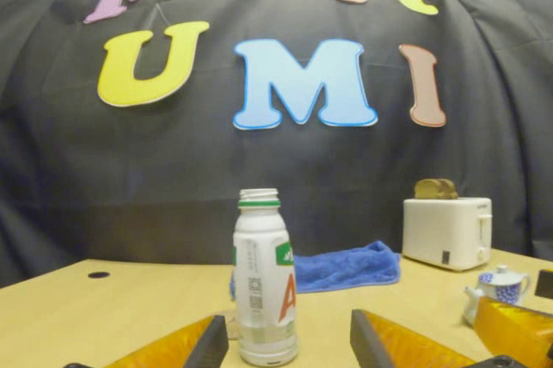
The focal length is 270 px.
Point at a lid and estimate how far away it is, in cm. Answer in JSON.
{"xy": [251, 196], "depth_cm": 24.0}
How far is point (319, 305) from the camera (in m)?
0.407
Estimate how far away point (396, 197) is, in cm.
70.3
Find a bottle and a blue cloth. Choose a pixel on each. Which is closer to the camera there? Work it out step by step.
Bottle: pixel (263, 246), depth ≈ 23.1 cm
Blue cloth: pixel (343, 269), depth ≈ 50.4 cm
Depths: 23.1 < 50.4
Answer: bottle
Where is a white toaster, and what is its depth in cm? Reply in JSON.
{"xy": [446, 224], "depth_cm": 49.7}
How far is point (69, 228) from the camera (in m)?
0.614
